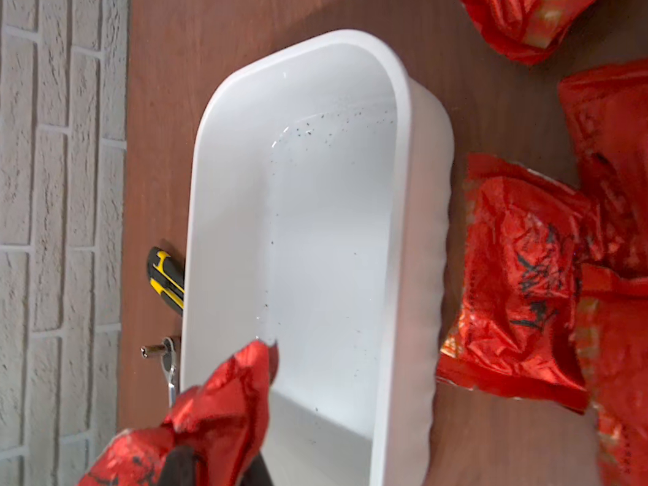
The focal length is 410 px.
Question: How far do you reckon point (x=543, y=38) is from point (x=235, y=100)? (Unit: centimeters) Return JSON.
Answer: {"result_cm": 16.2}

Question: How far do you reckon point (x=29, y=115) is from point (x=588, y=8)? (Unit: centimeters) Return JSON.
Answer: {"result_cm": 57.8}

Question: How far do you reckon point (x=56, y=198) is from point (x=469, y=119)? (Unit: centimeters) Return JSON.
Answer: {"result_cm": 52.3}

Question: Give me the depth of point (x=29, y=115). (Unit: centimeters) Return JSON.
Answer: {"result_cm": 48.1}

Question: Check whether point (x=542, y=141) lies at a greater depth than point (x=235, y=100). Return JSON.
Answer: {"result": false}

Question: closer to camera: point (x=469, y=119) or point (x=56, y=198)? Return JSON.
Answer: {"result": "point (x=469, y=119)"}

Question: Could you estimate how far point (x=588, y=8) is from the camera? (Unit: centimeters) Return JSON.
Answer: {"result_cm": 20.4}

